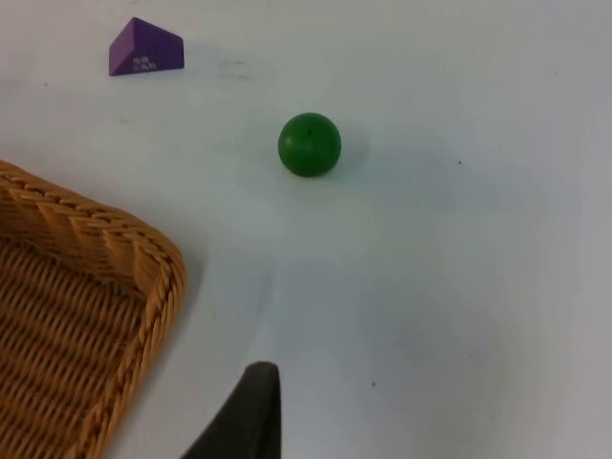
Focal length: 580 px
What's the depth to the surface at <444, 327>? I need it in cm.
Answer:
37.8
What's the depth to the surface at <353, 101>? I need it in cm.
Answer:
44.3
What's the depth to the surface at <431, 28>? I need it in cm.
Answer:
46.3
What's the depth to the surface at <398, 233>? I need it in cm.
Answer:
40.3
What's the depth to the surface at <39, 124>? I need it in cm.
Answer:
44.9
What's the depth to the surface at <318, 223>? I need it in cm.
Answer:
40.9
